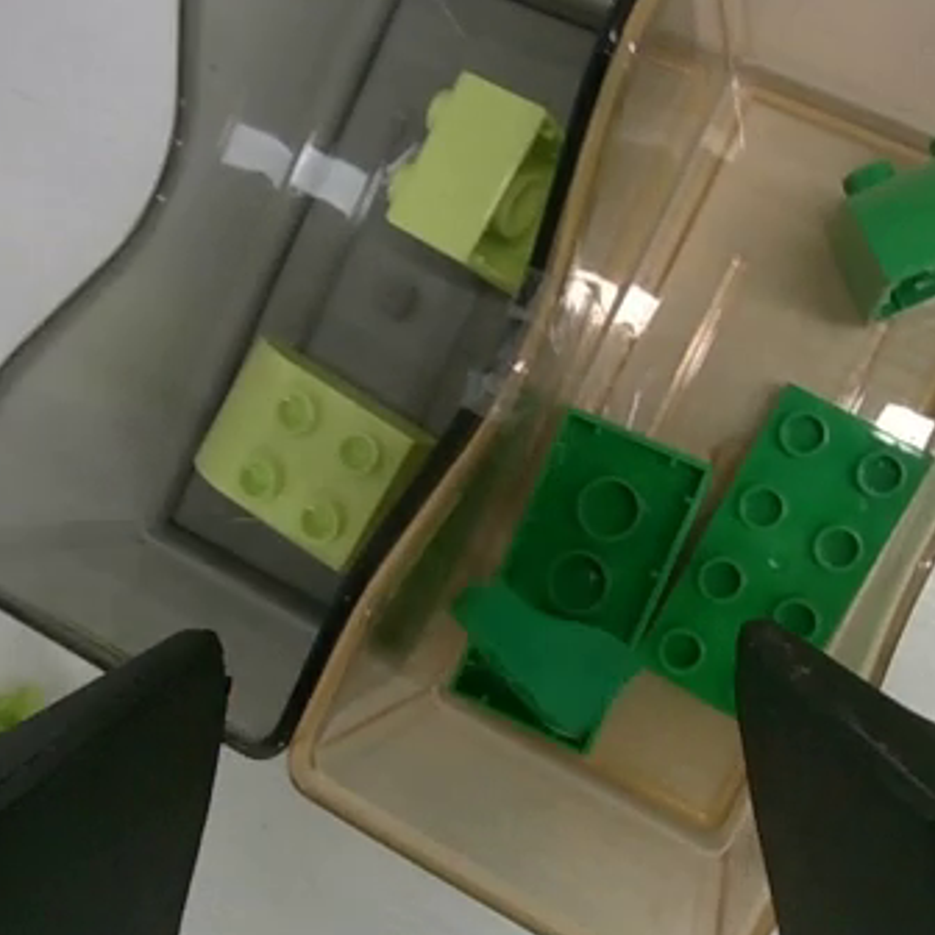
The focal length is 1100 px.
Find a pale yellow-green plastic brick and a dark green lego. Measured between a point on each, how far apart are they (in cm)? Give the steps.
Pale yellow-green plastic brick: at (299, 449), depth ≈ 22.6 cm
Dark green lego: at (825, 485), depth ≈ 20.9 cm
Offset across the image ≈ 10.4 cm
Depth offset = 22.6 − 20.9 = 1.7 cm
Distance = √(offset across the image² + depth offset²) = √(10.4² + 1.7²) = 10.5 cm
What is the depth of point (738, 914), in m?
0.176
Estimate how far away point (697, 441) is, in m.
0.227
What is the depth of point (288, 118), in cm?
23.7
